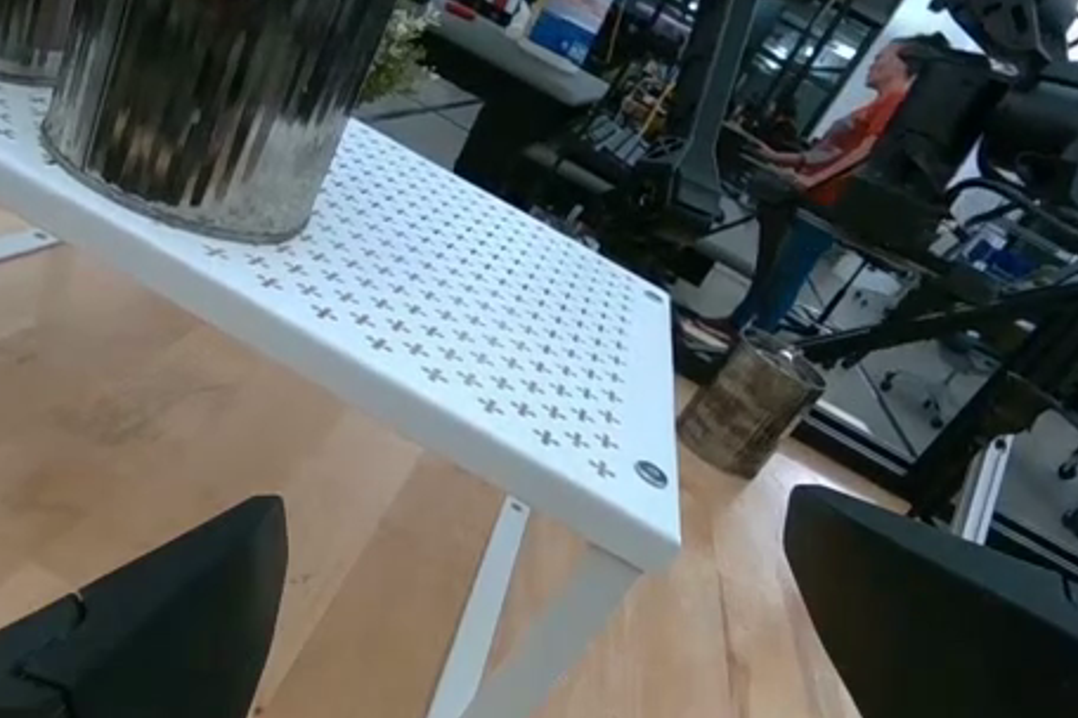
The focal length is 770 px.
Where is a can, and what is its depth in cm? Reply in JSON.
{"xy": [225, 41], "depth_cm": 17.7}
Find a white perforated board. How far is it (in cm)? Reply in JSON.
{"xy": [478, 329], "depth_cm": 23.2}
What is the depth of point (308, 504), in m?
0.350
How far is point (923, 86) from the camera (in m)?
0.510
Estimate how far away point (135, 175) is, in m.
0.192
